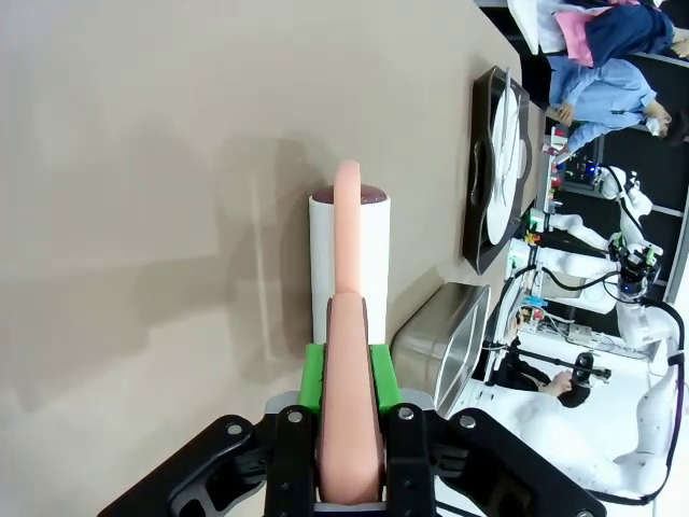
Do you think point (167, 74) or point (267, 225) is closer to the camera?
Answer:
Point (167, 74).
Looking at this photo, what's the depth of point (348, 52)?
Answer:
21.5 centimetres.
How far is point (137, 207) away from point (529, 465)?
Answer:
15.0 centimetres.
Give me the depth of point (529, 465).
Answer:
8.1 centimetres.
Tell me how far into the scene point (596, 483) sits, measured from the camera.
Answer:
65.4 centimetres.
